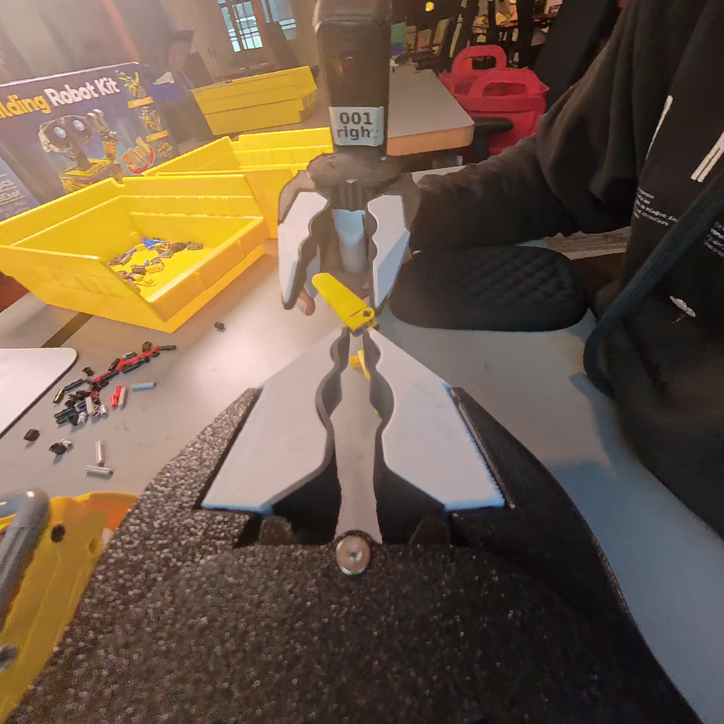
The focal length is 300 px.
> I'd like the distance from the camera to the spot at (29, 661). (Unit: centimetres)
Roughly 8 centimeters from the viewpoint.
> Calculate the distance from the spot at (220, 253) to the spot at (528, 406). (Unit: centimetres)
Close to 36 centimeters.
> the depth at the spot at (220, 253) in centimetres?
I'd say 36 centimeters.
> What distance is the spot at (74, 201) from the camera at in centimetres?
Looks like 45 centimeters.
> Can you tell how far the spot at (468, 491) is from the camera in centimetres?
Around 7 centimeters.
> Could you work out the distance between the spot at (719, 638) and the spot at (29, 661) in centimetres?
~26 centimeters
